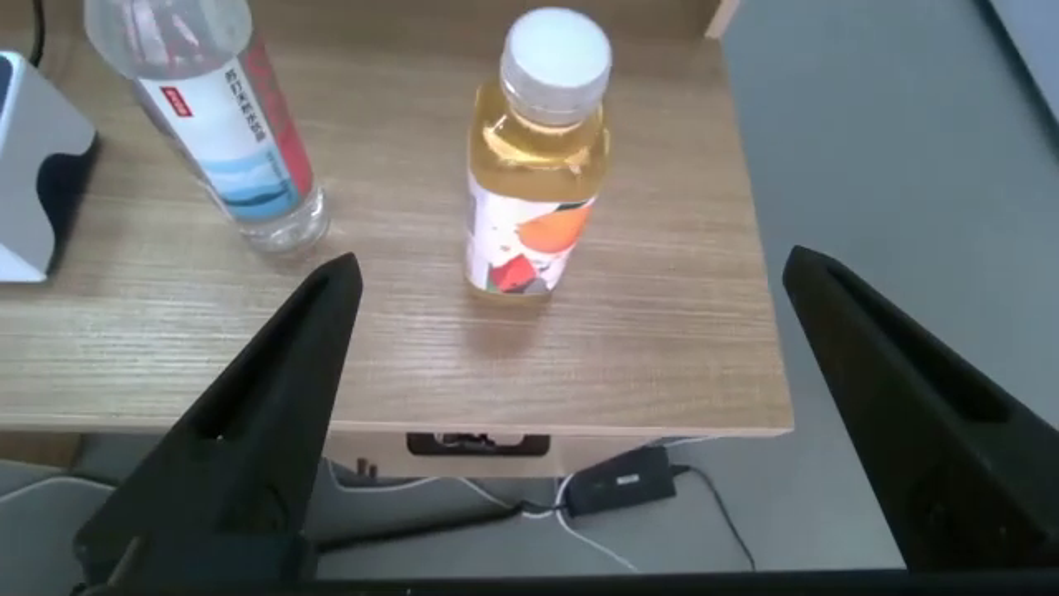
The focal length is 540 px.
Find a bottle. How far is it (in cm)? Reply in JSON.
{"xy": [182, 47], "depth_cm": 19.8}
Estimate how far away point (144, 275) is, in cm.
32.4
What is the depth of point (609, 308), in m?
0.367
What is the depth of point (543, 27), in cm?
19.9
